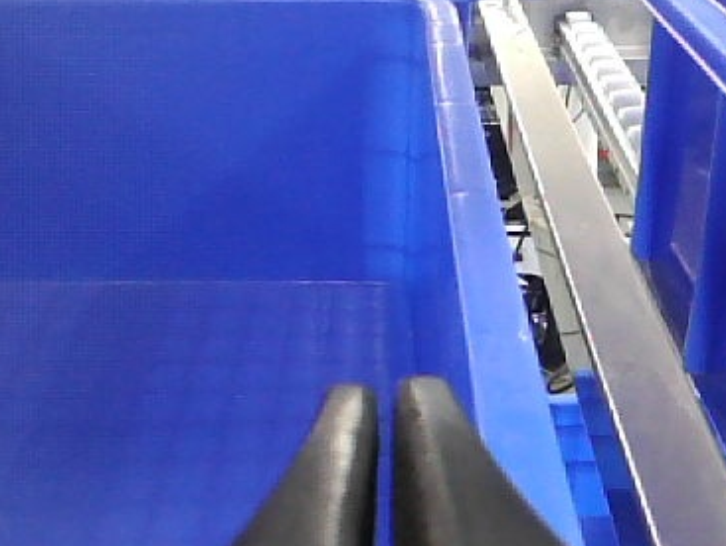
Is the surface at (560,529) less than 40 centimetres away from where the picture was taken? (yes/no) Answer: Yes
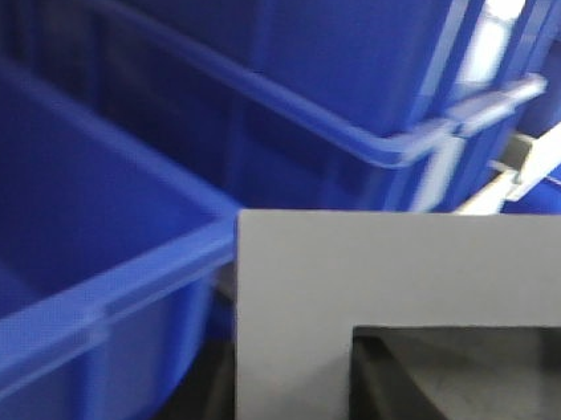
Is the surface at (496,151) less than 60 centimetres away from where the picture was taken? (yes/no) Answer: No
